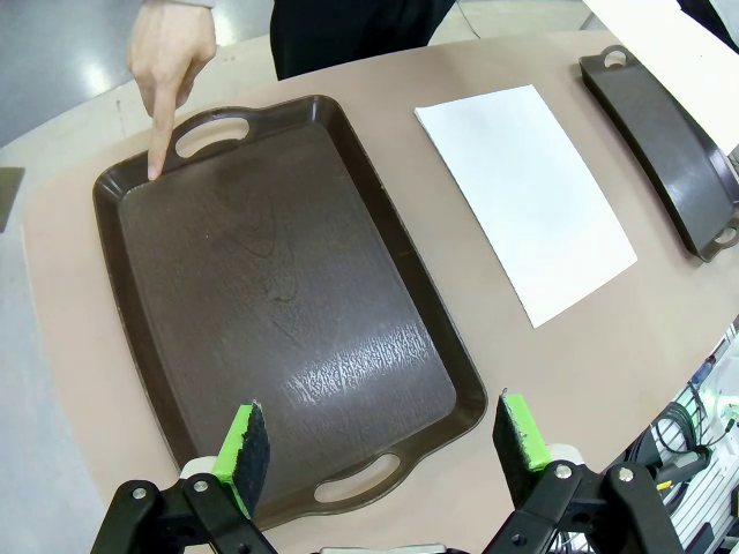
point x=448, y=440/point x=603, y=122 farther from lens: Point x=603, y=122.
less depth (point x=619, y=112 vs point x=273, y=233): Point x=273, y=233.
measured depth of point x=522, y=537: 7 cm.
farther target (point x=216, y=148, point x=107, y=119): Point x=107, y=119.
